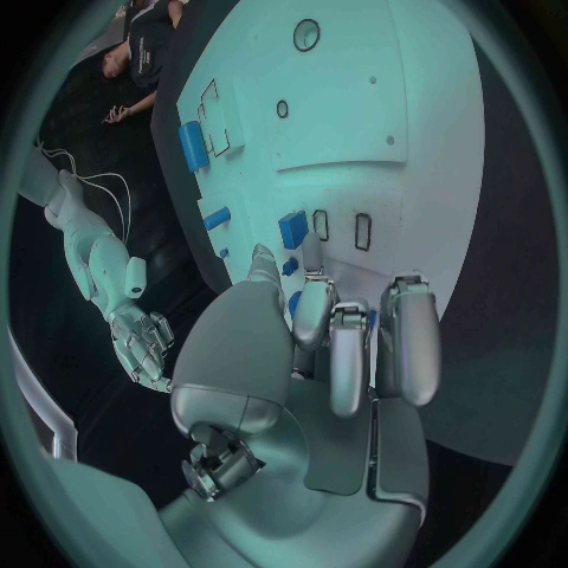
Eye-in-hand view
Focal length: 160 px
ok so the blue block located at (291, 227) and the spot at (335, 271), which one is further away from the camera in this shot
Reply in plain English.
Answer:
Checking the blue block located at (291, 227) against the spot at (335, 271), the farther from the camera turns out to be the spot at (335, 271).
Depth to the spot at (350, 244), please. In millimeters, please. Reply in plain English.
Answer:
The range from the camera to the spot at (350, 244) is 128 mm.
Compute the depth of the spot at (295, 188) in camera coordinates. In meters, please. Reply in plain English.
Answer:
From the viewpoint of this photo, the spot at (295, 188) is 0.137 m away.
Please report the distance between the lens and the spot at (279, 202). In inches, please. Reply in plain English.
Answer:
Relative to the camera, the spot at (279, 202) sits at a depth of 6.1 in.
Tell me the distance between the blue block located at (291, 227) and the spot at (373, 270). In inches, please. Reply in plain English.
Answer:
The blue block located at (291, 227) and the spot at (373, 270) sit about 2.9 in from each other.
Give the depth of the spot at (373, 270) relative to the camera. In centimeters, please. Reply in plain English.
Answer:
Measured from the camera, the spot at (373, 270) is 12.5 cm away.
